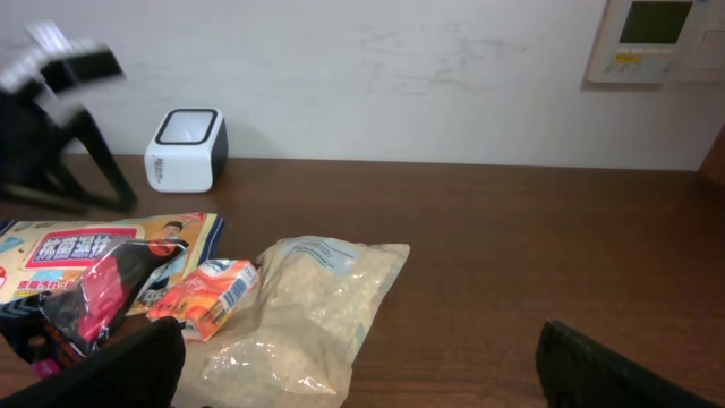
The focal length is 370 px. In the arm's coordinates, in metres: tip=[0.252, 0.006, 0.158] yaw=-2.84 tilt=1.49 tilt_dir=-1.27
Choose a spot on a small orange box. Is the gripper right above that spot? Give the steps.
Small orange box: pixel (202, 299)
Going straight down, the gripper lands: below the picture
Offset right in the picture ≈ -0.118 m
Offset up in the picture ≈ 0.139 m
Picture right, in the arm's axes = (cos(yaw), sin(yaw)) = (cos(-2.84), sin(-2.84)) = (-0.955, -0.297)
Picture up, in the arm's axes = (-sin(yaw), cos(yaw)) = (0.297, -0.955)
Move = offset right · picture right + offset up · picture up = -0.118 · (-0.955, -0.297) + 0.139 · (0.297, -0.955) = (0.154, -0.098) m
Goal = tip + move = (0.252, 0.006) + (0.154, -0.098) = (0.406, -0.092) m
Length of the move = √(0.154² + (-0.098)²) = 0.183 m
Lined up (within 0.02 m)? 0.183 ≥ 0.02, so no
